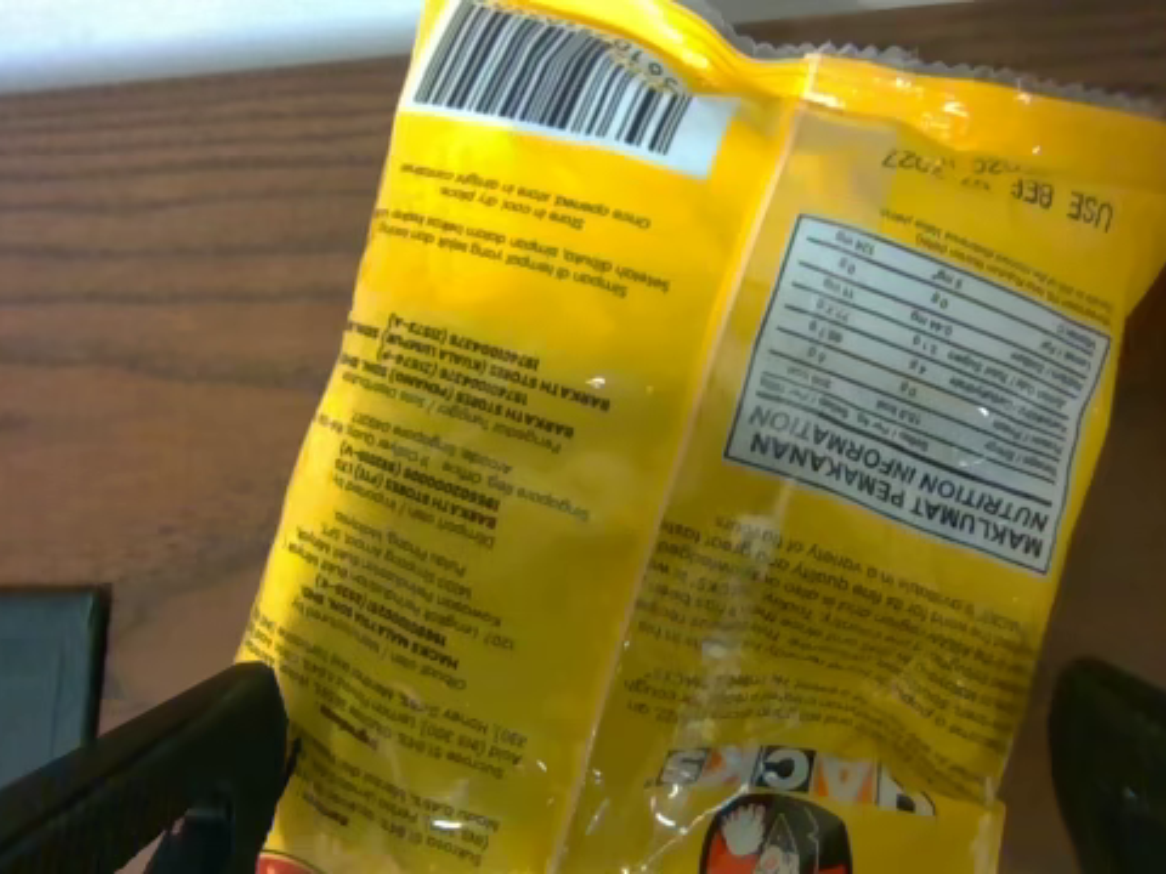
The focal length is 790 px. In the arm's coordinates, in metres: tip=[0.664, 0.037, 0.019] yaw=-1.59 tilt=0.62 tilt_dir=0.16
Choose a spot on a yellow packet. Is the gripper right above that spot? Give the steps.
Yellow packet: at (703, 447)
Going straight down, the gripper lands at: (654, 722)
Error right in the picture ≈ 0.006 m
Error up in the picture ≈ 0.031 m
Picture right, in the arm's axes = (cos(yaw), sin(yaw)) = (cos(-1.59), sin(-1.59)) = (-0.019, -1.000)
Picture up, in the arm's axes = (-sin(yaw), cos(yaw)) = (1.000, -0.019)
Move = error right × picture right + error up × picture up = 0.006 × (-0.019, -1.000) + 0.031 × (1.000, -0.019) = (0.031, -0.007) m
Target = tip + move = (0.664, 0.037) + (0.031, -0.007) = (0.695, 0.030) m
Length of the move = √(0.031² + (-0.007)²) = 0.032 m
Lined up (within 0.02 m)? 0.032 ≥ 0.02, so no
